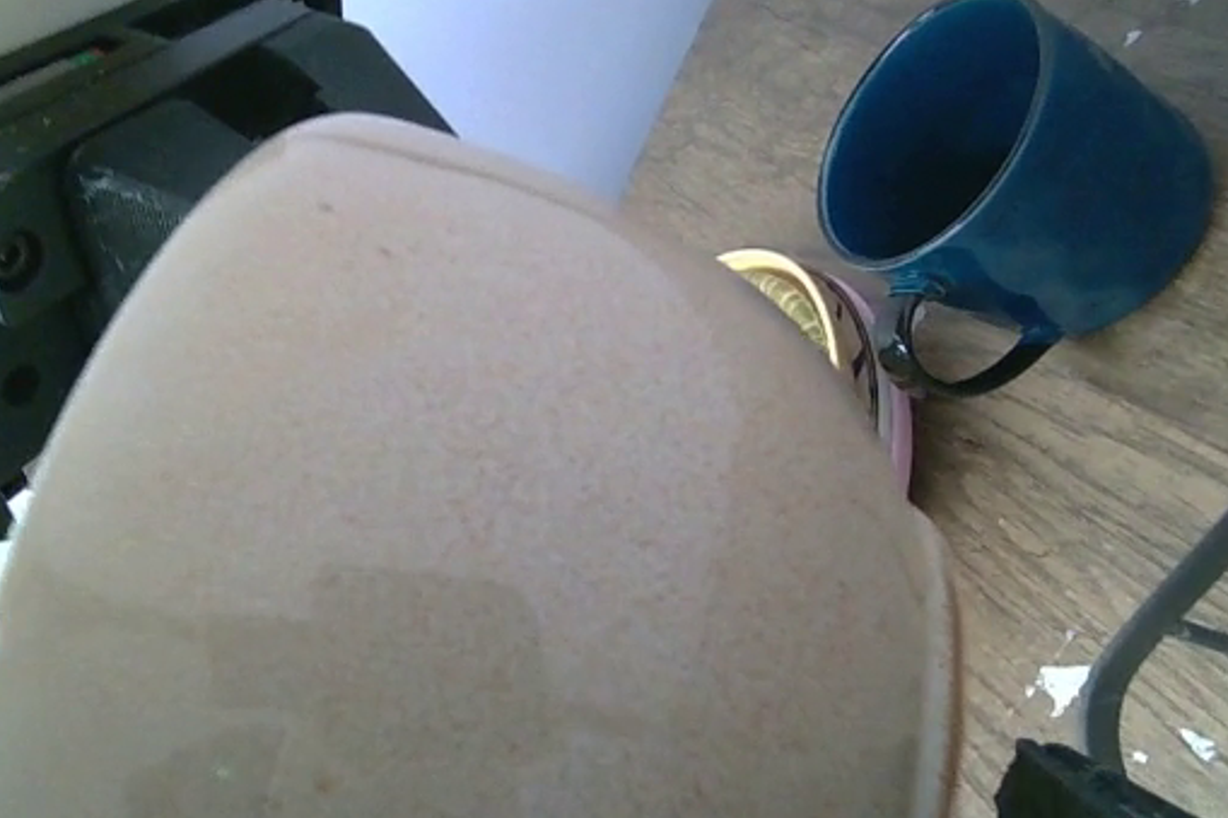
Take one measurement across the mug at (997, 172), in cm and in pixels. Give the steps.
Actual span ≈ 11.4 cm
Edges: (914, 23), (1087, 332)
Span in pixels = √((1087 - 914)² + (332 - 23)²) = 354 px
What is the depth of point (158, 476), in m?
0.057
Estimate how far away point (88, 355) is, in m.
0.141
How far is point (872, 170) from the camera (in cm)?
32.9
